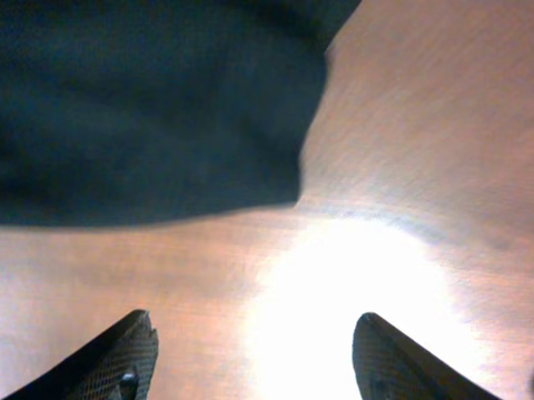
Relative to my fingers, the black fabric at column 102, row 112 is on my left.
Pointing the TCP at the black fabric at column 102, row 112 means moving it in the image up.
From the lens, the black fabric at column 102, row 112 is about 0.215 metres away.
